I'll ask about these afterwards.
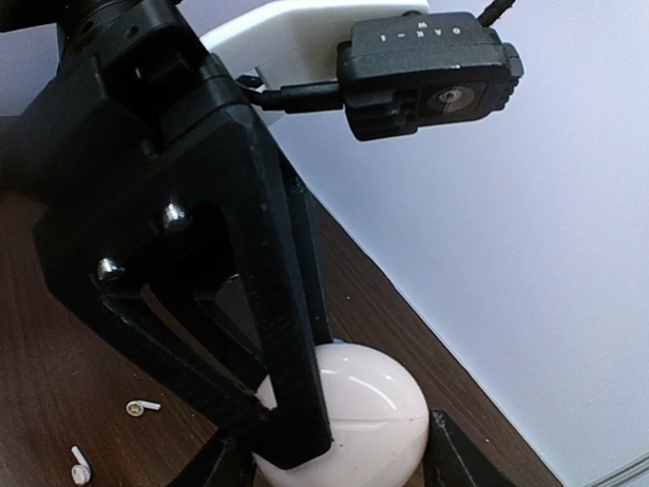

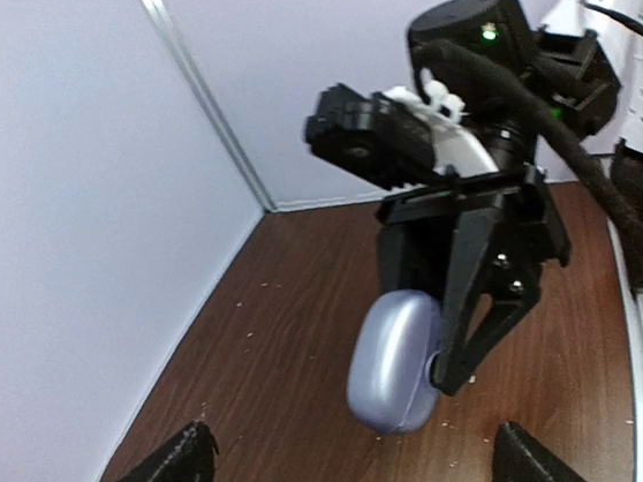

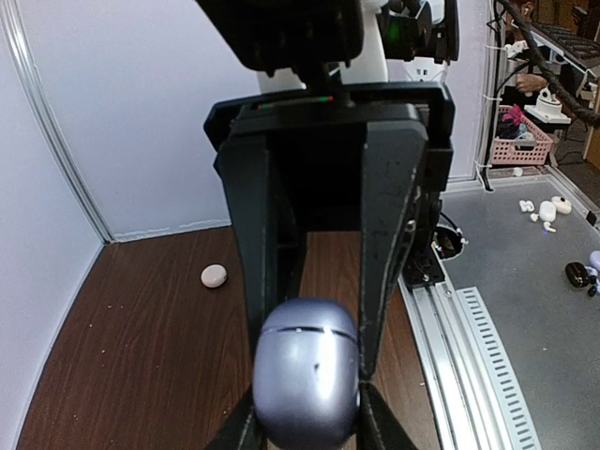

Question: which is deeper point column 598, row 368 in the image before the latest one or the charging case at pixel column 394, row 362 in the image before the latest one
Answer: Point column 598, row 368 in the image before the latest one.

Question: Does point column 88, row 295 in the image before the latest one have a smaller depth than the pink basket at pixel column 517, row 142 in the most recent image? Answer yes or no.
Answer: Yes.

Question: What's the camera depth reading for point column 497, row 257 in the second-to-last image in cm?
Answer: 15.7 cm.

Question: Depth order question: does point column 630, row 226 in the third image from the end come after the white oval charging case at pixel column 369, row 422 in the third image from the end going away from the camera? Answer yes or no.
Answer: Yes.

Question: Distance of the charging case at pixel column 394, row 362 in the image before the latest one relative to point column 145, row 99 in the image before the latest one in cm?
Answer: 72.9 cm.

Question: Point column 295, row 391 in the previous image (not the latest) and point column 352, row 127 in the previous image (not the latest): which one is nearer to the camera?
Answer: Point column 352, row 127 in the previous image (not the latest).

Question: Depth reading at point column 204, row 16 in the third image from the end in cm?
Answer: 57.5 cm.

